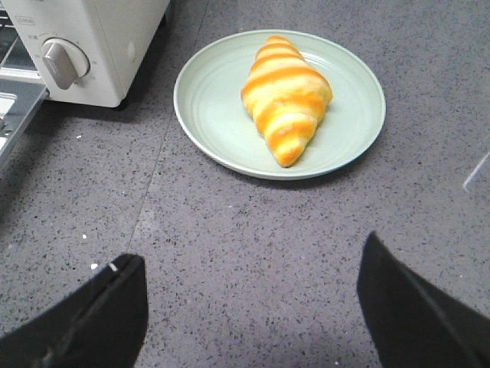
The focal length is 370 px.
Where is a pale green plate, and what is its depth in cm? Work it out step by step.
Position in the image: (213, 116)
Endpoints: (174, 105), (384, 105)
Size in pixels = 384 - 174 = 210 px
Actual size ≈ 18.9 cm
Depth = focal length × actual size / size in pixels = 370 × 18.9 / 210 = 33.3 cm
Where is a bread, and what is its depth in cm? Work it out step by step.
Position in the image: (286, 96)
Endpoints: (255, 125), (313, 68)
Size in pixels = √((313 - 255)² + (125 - 68)²) = 81 px
Actual size ≈ 7.1 cm
Depth = focal length × actual size / size in pixels = 370 × 7.1 / 81 = 32.4 cm
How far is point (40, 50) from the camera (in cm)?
29.3
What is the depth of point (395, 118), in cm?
37.0
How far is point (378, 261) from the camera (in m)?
0.101
